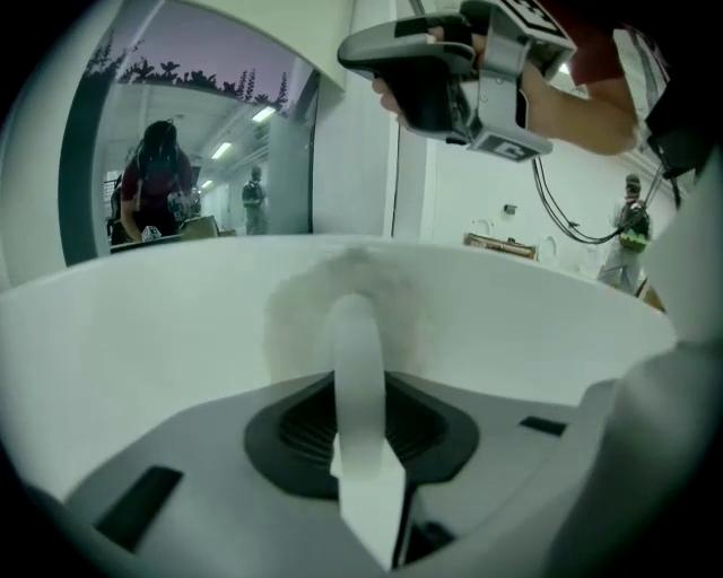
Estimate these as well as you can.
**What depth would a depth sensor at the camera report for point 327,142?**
Roughly 58 centimeters from the viewpoint.

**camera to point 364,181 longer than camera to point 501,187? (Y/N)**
N

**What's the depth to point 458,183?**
204 centimeters.

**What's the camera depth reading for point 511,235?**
Depth: 196 centimeters.

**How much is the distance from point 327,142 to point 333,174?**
15 centimeters

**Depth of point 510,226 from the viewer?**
Its depth is about 193 centimeters.

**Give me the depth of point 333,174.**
It's 62 centimeters away.

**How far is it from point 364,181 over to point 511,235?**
The distance is about 262 centimeters.

